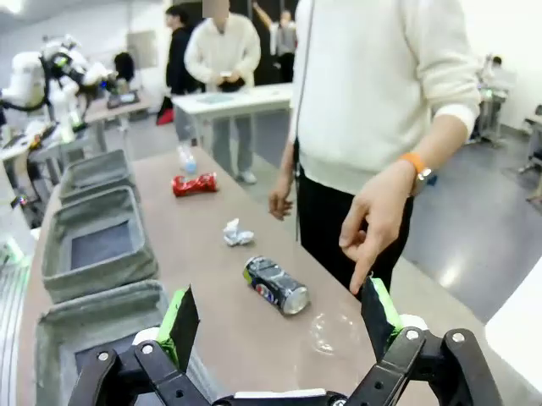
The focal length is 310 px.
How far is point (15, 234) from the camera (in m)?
0.78
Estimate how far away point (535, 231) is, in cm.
185.9
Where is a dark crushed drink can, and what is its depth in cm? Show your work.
Position in the image: (266, 277)
Edges: (264, 298), (285, 272)
Apparent span = √((285 − 264)² + (298 − 272)²) = 33 px
Real span ≈ 5.4 cm
Distance = focal length × real span ÷ apparent span = 310 × 5.4 ÷ 33 = 50.7 cm
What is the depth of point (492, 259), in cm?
169.2
